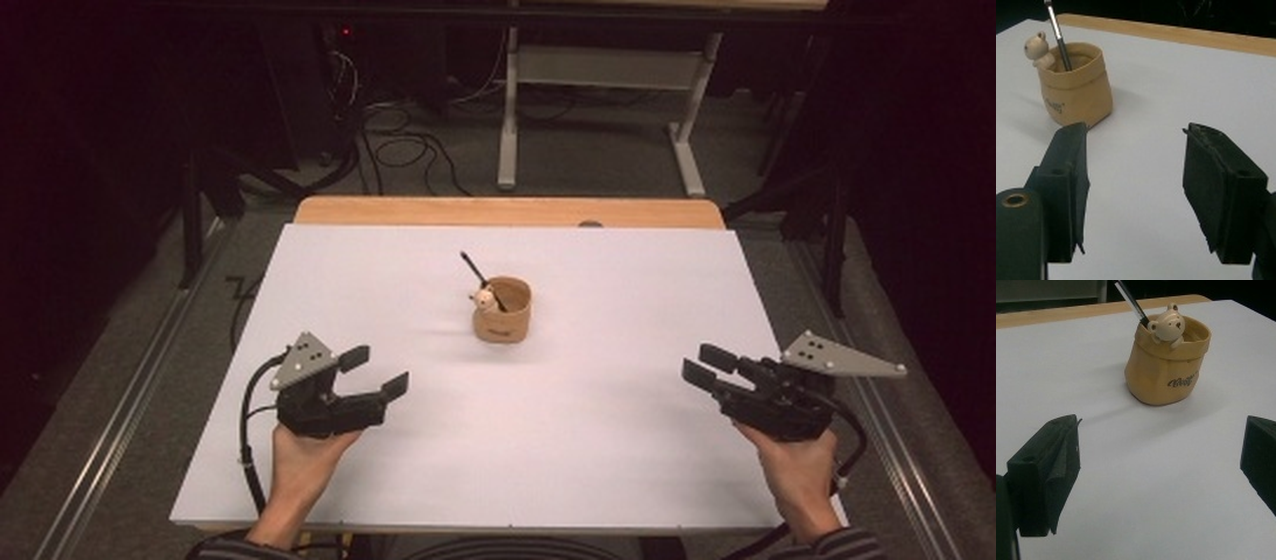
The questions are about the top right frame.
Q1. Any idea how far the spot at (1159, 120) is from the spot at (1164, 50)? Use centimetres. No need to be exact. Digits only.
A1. 18

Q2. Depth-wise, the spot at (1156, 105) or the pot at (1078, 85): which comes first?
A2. pot at (1078, 85)

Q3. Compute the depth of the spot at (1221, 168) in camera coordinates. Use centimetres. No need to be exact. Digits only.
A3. 8

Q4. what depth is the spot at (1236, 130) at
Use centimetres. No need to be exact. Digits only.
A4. 33

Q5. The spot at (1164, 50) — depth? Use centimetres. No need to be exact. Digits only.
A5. 49

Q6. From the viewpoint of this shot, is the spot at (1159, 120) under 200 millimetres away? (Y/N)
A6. N

